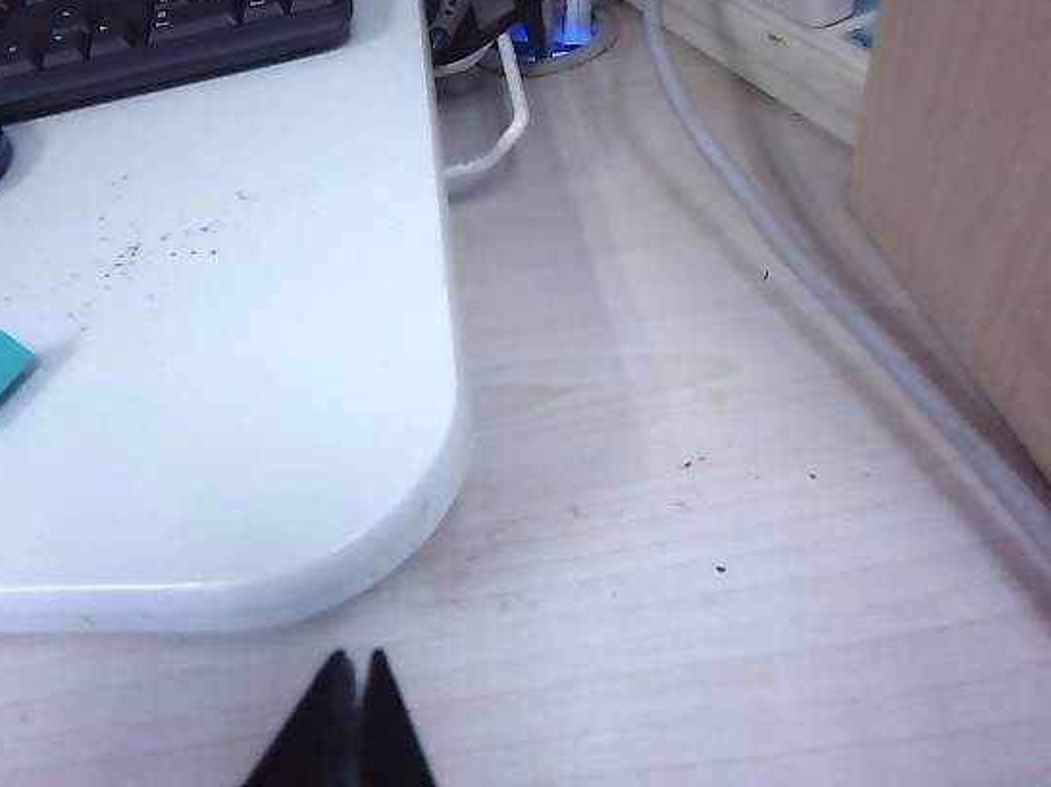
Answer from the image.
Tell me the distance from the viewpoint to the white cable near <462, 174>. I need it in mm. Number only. 341
